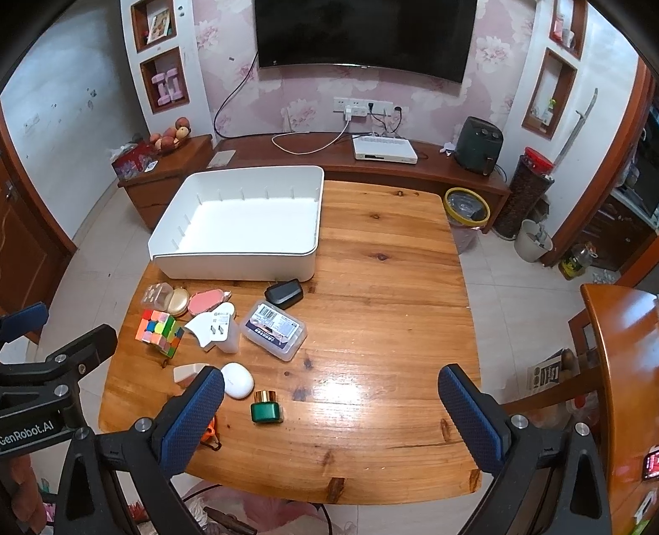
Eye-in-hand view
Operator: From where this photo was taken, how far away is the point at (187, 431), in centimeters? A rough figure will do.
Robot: About 7 centimeters.
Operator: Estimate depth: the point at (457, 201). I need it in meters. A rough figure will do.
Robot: I'd say 1.19 meters.
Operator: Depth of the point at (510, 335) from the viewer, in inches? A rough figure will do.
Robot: The point at (510, 335) sits about 41 inches away.
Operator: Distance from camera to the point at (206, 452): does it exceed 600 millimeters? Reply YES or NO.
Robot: NO
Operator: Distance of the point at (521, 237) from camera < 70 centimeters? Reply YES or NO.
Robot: NO
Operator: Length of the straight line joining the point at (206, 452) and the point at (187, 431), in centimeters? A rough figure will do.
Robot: My estimate is 30 centimeters.
